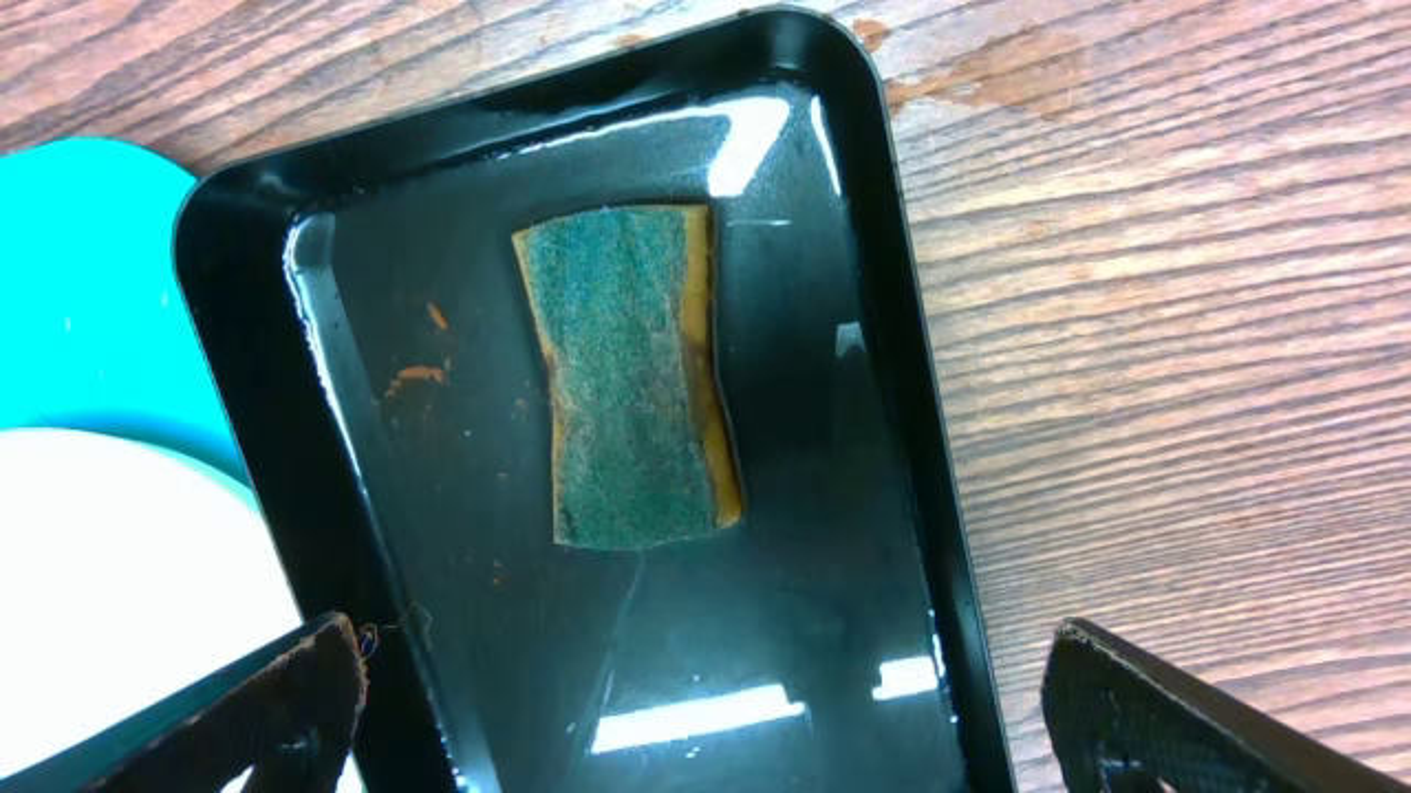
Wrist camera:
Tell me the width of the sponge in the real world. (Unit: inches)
1.8
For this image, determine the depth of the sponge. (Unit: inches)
7.5
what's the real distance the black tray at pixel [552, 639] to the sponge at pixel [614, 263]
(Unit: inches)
5.2
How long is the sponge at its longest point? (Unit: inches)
3.6
